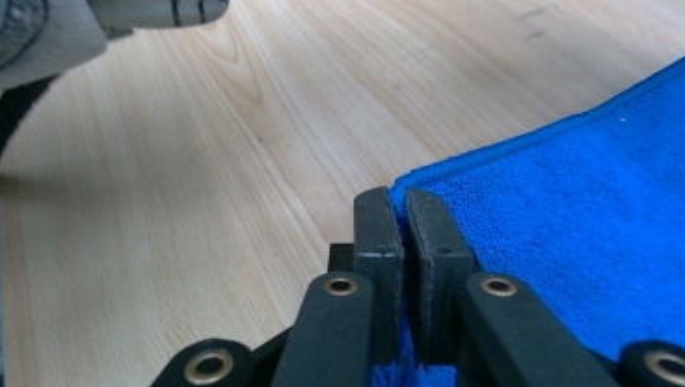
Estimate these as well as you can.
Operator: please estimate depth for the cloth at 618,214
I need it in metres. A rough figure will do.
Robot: 0.16
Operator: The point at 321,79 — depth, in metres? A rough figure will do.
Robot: 0.23
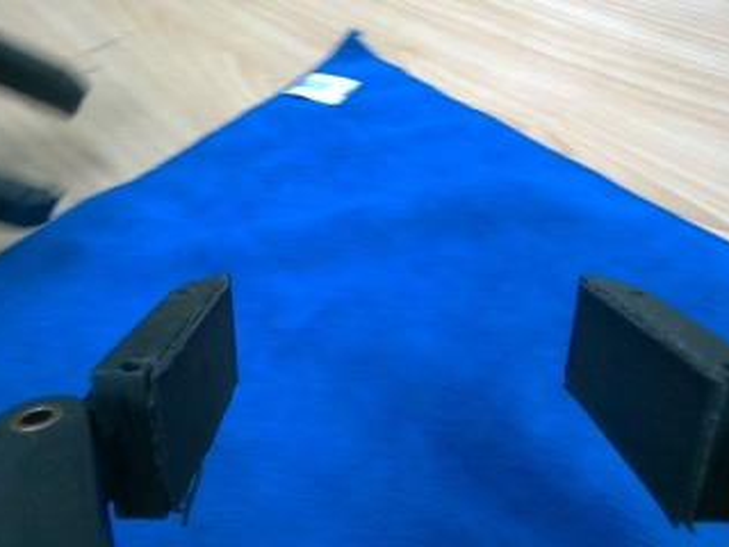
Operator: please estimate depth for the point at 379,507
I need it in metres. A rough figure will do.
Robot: 0.14
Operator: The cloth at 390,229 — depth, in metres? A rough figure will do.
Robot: 0.21
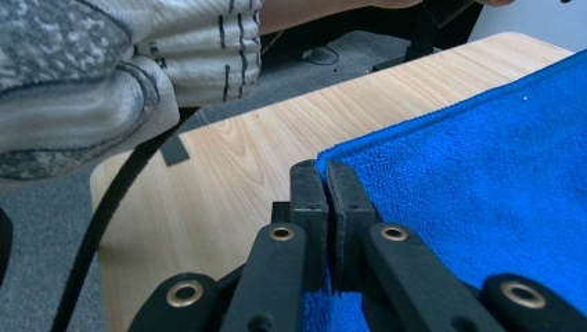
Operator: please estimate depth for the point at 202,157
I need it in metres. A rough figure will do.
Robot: 0.28
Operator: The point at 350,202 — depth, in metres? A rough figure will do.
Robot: 0.08
